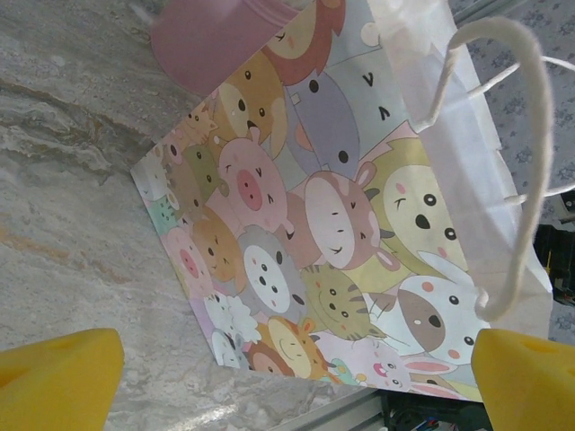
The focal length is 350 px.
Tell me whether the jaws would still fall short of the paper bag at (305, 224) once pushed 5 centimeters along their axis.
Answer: Yep
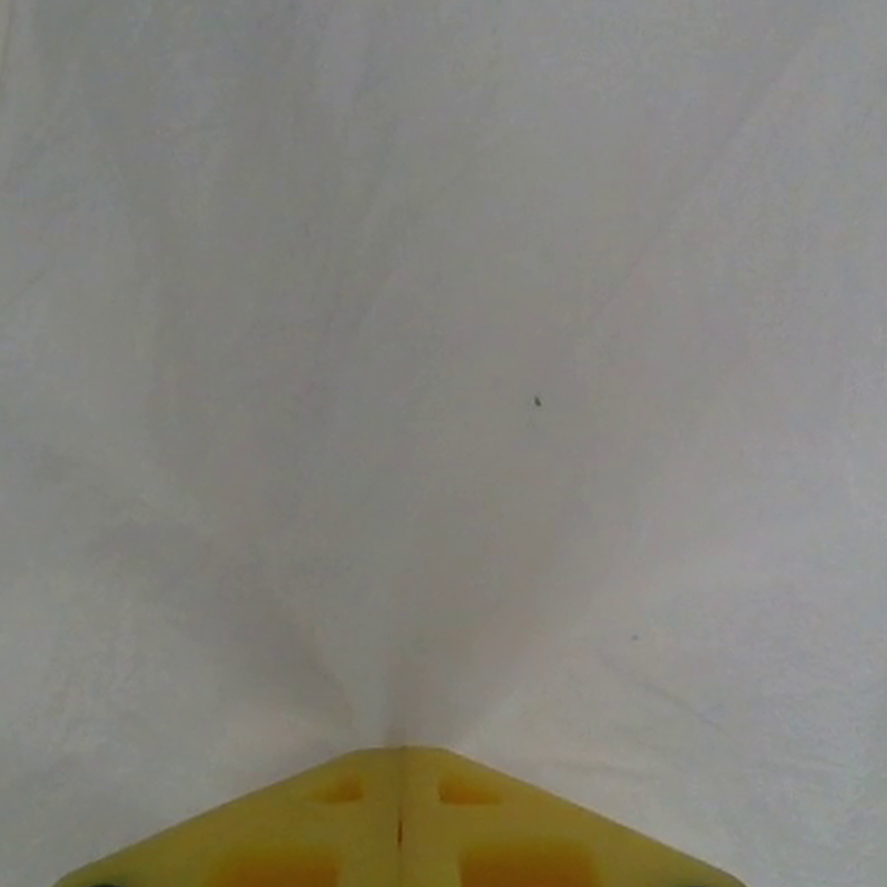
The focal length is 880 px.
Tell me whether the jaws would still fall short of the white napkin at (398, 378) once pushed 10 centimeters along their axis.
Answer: Nope
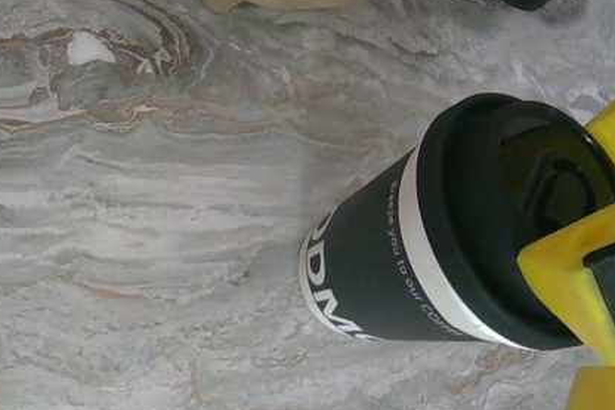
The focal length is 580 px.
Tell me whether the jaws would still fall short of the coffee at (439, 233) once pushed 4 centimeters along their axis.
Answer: Yep
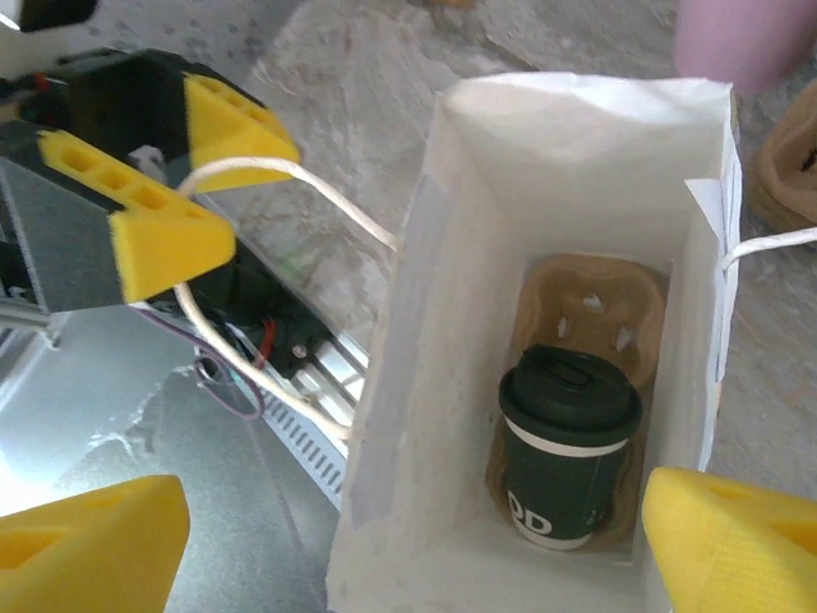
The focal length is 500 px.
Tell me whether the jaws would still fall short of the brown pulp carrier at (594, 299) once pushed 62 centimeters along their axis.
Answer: Nope
